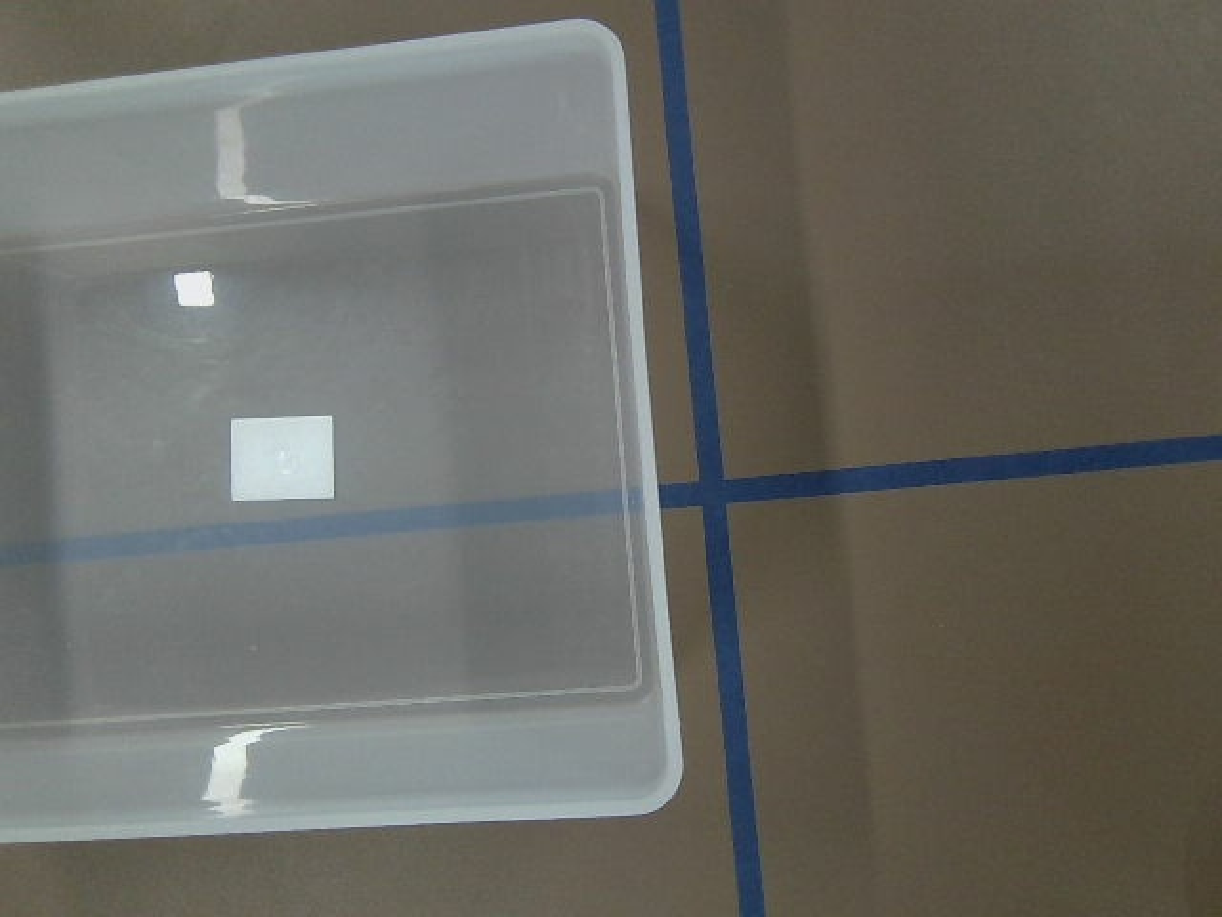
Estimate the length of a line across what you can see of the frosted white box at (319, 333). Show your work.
Actual span ≈ 23.7 cm
Edge pixels: (307, 55), (341, 824)
Span in pixels = sqrt((341 - 307)^2 + (824 - 55)^2) = 770 px
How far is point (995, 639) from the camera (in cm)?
35.2
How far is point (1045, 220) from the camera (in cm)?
35.8
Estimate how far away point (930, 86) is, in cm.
36.4
